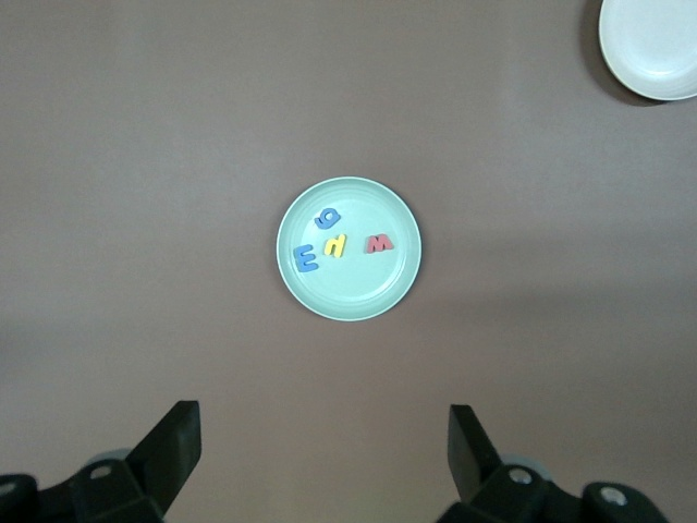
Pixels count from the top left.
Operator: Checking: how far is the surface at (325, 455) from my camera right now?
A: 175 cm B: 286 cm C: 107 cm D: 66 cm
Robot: D
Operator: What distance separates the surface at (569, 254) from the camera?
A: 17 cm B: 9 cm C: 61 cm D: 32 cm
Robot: C
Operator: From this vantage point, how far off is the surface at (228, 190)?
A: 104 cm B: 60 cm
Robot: B
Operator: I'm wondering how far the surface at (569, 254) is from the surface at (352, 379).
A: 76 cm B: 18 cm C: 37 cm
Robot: C
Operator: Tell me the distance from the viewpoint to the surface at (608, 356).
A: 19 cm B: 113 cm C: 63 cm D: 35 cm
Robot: C
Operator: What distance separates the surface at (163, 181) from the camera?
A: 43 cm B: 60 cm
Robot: B
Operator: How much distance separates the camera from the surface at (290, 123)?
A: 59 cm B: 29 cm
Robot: A
